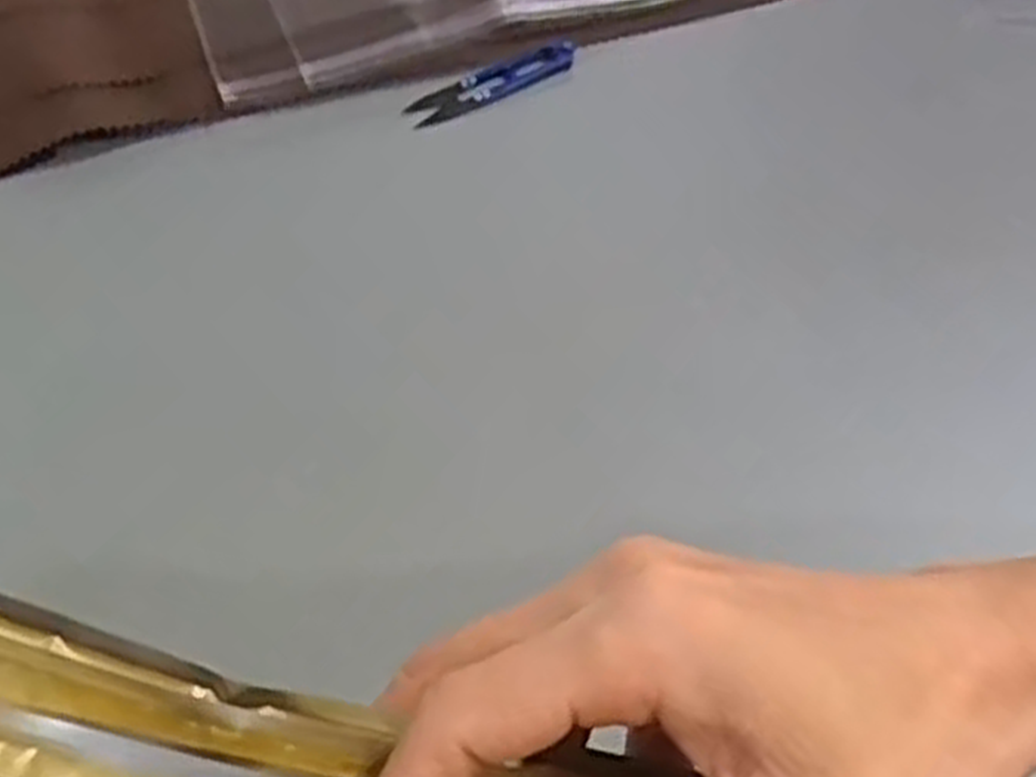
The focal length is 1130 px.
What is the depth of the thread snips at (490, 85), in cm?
64.1
